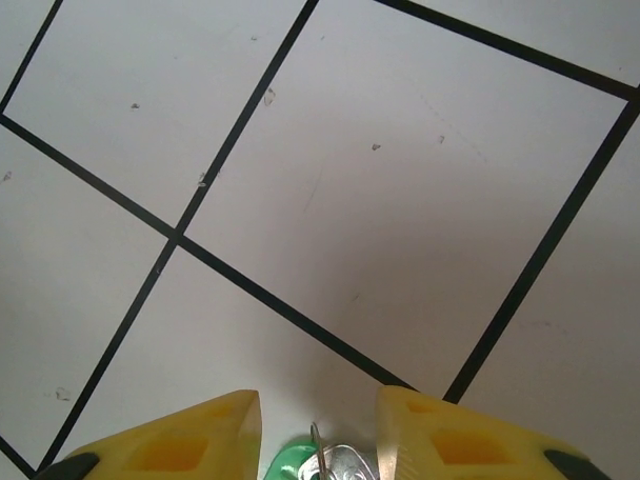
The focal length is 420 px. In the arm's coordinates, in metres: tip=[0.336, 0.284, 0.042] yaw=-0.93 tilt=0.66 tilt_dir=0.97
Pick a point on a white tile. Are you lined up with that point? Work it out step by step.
White tile: pixel (393, 211)
Spot straight below the gripper: (342, 389)
Offset right in the picture: about 0.017 m
Offset up in the picture: about 0.052 m
Picture right, in the arm's axes = (cos(yaw), sin(yaw)) = (cos(-0.93), sin(-0.93)) = (0.598, -0.802)
Picture up, in the arm's axes = (-sin(yaw), cos(yaw)) = (0.802, 0.598)
Move = offset right * picture right + offset up * picture up = 0.017 * (0.598, -0.802) + 0.052 * (0.802, 0.598) = (0.052, 0.017) m
Target = tip + move = (0.336, 0.284) + (0.052, 0.017) = (0.388, 0.301) m
Distance to move = sqrt(0.052^2 + 0.017^2) = 0.055 m
Lined up (within 0.02 m)? 0.055 >= 0.02, so no
